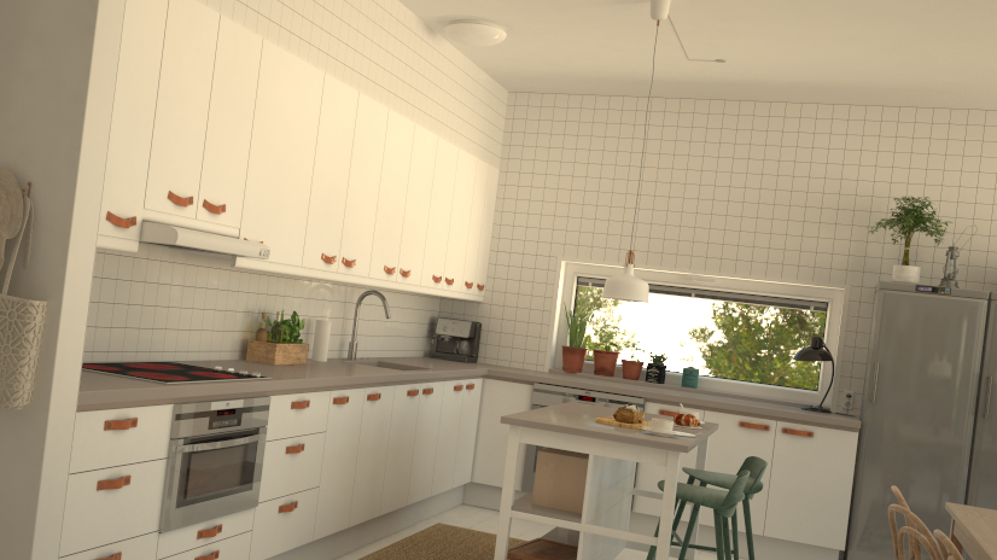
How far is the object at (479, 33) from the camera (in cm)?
605.3
